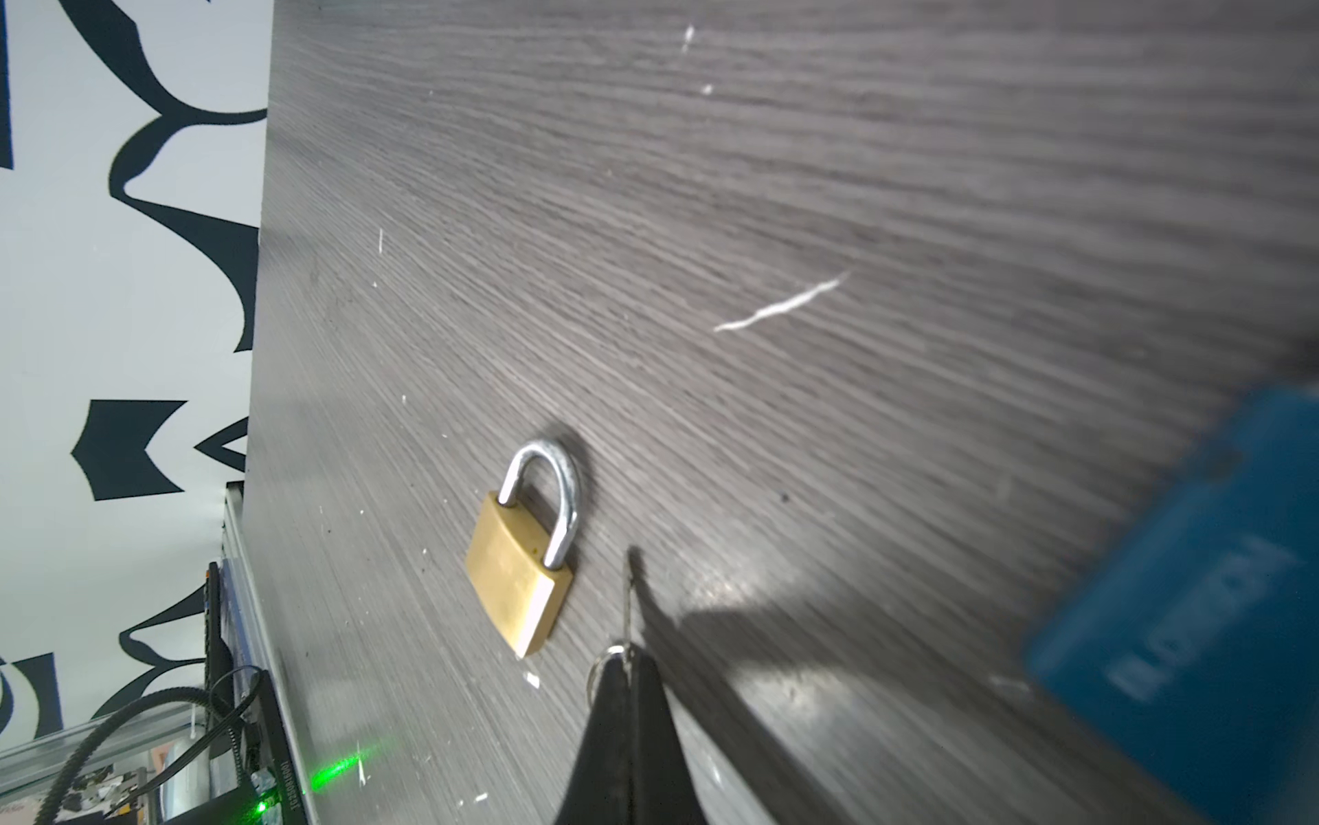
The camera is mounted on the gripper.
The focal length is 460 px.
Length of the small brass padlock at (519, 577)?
2.1 in
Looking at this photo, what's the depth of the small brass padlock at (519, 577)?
4.7 in
